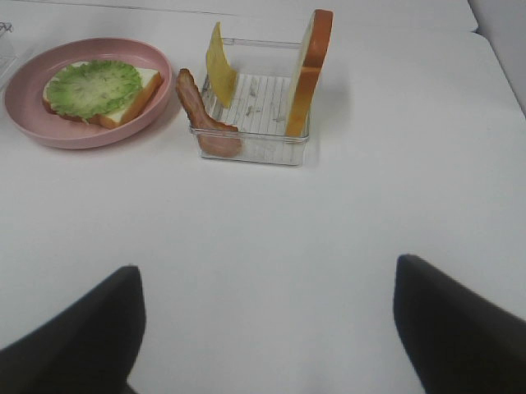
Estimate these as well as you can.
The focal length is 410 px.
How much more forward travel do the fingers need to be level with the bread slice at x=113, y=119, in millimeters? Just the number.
385
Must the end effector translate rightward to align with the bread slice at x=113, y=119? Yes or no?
No.
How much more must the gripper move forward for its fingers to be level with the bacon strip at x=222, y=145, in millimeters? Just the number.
344
